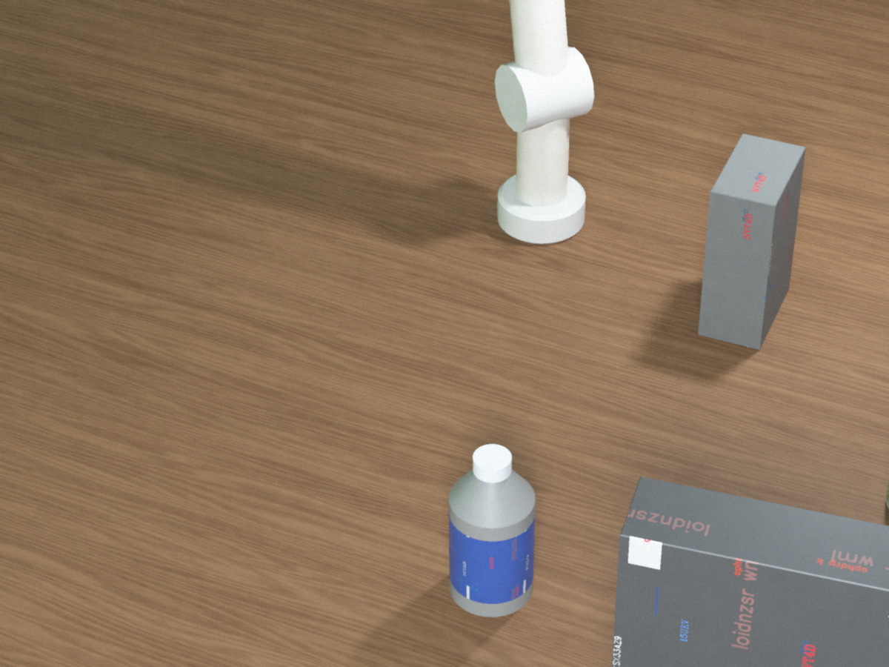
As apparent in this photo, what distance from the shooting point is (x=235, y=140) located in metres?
2.251

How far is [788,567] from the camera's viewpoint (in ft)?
4.424

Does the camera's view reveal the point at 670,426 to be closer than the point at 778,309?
Yes

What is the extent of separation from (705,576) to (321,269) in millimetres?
789

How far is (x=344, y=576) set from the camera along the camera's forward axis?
5.735 feet

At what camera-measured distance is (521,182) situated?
6.850 feet

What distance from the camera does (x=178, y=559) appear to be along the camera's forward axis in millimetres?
1764

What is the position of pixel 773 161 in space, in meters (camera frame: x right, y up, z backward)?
(0.296, 0.155, -1.921)

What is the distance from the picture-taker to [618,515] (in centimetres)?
180.1

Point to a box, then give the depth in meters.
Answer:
[750,240], 1.901 meters

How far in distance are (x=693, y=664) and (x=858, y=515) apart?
42.1 centimetres

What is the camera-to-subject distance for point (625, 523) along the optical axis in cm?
138.1

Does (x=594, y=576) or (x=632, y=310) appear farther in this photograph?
(x=632, y=310)

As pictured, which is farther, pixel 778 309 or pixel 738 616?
pixel 778 309

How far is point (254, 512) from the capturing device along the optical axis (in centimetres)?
180.8

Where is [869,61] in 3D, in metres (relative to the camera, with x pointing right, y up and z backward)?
(0.471, 0.301, -2.363)

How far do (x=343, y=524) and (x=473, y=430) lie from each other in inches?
6.39

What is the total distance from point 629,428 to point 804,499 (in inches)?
6.70
